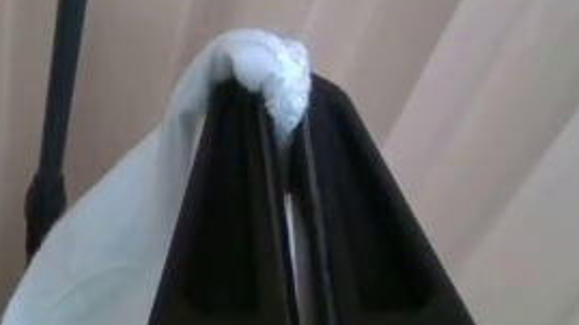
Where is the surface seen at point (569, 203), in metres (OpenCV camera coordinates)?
(0.383, 0.055, 0.996)

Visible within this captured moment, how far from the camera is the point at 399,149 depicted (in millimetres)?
925

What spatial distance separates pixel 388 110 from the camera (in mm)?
885

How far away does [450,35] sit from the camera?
0.80m

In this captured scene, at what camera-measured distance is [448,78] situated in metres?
0.84

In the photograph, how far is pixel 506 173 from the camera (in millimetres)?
959

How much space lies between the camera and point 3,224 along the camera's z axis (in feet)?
3.46

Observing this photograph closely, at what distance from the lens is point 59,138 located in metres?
0.54

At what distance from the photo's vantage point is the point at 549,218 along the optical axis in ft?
3.35

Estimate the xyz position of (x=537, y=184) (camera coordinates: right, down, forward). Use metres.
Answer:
(0.331, 0.027, 0.971)

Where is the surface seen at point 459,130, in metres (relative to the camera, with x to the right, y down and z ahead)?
(0.215, -0.042, 0.908)

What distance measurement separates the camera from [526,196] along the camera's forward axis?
994 millimetres
